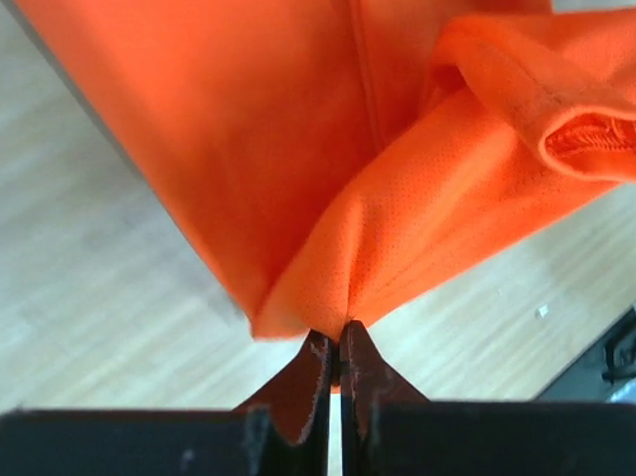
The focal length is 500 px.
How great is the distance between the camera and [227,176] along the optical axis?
196 mm

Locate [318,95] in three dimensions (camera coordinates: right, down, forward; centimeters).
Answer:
(0.0, -5.7, 20.3)

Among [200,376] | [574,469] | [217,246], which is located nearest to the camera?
[574,469]

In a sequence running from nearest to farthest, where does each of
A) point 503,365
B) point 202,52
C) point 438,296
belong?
point 202,52 → point 438,296 → point 503,365

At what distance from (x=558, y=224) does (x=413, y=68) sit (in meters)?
0.179

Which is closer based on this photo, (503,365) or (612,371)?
(503,365)

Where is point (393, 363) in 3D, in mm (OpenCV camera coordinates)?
(46, 77, 297)

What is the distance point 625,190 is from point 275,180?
285 millimetres

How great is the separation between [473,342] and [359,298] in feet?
0.723

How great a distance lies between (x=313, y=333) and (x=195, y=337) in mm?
110

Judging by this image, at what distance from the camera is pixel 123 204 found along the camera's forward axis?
7.31 inches

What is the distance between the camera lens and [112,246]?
189 millimetres

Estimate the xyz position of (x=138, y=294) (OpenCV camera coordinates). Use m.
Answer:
(-0.071, 0.023, 0.201)

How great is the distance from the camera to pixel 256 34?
0.185 m

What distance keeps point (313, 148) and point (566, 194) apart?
0.099 metres

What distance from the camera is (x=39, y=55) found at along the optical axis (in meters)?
0.158

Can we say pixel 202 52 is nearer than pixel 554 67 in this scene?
No

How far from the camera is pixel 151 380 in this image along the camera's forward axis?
219mm

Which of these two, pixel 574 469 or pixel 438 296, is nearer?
pixel 574 469

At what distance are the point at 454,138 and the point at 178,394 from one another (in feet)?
0.543

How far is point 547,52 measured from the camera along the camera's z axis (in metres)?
0.138

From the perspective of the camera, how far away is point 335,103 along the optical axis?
20.7 cm

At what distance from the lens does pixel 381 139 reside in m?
0.215
